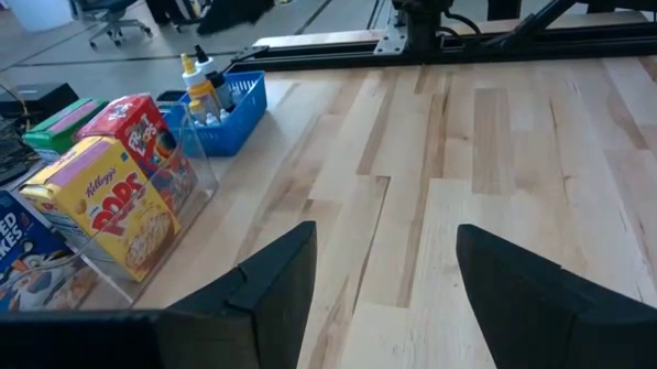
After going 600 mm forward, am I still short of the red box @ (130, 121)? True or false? False.
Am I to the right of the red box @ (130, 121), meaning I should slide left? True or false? True.
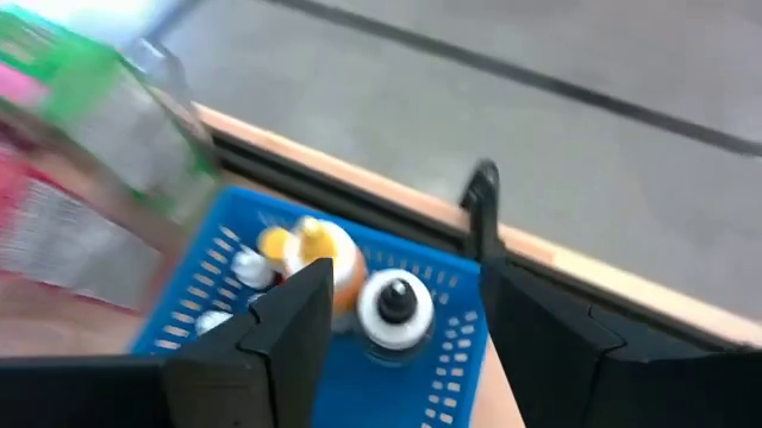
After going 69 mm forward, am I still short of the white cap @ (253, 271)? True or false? True.
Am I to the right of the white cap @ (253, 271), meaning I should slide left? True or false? True.
